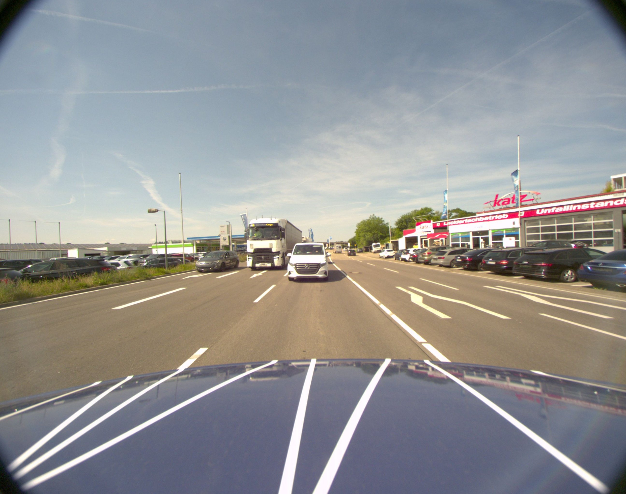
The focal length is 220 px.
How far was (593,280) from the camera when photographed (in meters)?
7.63

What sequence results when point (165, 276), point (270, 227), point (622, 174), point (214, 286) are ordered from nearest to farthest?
point (214, 286) < point (165, 276) < point (270, 227) < point (622, 174)

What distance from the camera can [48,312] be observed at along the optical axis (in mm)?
6216

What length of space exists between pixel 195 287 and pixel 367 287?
7514 mm

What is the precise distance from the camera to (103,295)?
854 cm

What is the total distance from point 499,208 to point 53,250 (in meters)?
95.7

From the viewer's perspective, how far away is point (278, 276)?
529 inches

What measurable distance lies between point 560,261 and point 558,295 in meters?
3.53

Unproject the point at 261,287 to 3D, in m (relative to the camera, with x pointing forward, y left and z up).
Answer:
(9.62, 2.29, -1.66)

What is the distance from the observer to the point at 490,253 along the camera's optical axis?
1259 centimetres

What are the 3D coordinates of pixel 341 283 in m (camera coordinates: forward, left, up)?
(9.89, -1.23, -1.54)

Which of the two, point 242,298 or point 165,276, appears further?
point 165,276

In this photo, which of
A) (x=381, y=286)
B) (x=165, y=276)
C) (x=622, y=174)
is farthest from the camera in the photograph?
(x=622, y=174)

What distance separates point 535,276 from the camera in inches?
384

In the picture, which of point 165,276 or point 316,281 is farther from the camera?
point 165,276

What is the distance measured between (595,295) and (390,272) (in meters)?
8.23

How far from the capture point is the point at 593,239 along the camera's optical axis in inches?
700

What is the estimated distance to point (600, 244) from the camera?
17805 mm

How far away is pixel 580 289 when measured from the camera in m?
7.92

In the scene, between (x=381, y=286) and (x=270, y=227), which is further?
(x=270, y=227)

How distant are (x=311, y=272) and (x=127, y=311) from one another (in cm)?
646

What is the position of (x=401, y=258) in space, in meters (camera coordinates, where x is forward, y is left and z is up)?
(26.03, -10.40, -1.05)

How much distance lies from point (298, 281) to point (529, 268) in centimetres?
1069
